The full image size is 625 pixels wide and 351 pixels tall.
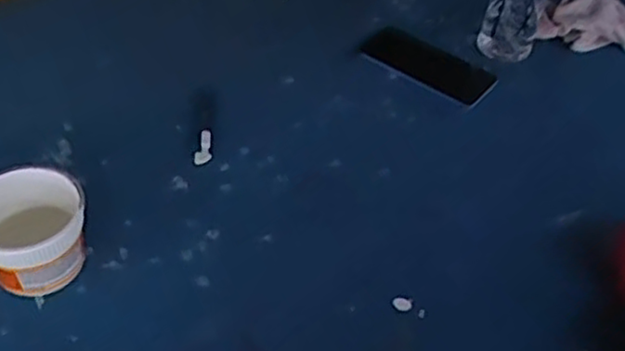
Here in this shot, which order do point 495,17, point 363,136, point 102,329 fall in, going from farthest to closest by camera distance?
point 495,17 → point 363,136 → point 102,329

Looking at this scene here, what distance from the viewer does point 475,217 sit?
0.669 meters

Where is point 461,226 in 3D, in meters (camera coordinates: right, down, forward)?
(0.141, 0.048, 0.661)

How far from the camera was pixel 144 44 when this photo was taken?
0.871 meters

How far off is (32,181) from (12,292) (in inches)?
3.81

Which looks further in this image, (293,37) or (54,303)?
(293,37)

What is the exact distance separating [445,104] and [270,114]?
8.37 inches

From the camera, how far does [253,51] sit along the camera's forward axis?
2.873 ft

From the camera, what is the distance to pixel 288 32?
0.907 metres

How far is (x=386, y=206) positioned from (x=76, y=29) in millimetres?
468

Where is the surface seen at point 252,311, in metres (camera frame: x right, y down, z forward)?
(-0.052, 0.117, 0.600)

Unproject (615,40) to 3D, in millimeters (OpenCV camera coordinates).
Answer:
(395, -176, 912)

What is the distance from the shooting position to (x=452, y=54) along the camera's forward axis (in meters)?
0.895

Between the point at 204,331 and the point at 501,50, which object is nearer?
the point at 204,331

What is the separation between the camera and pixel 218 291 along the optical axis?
0.614m

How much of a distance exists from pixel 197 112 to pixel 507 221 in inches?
13.77

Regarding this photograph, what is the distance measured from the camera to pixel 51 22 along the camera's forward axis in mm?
878

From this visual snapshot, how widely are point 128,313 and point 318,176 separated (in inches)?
9.43

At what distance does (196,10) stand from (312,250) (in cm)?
43.5

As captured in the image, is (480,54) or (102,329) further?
(480,54)

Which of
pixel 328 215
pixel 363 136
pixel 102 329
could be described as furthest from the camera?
pixel 363 136

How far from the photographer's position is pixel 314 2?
96.1 cm

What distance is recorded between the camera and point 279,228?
671 millimetres
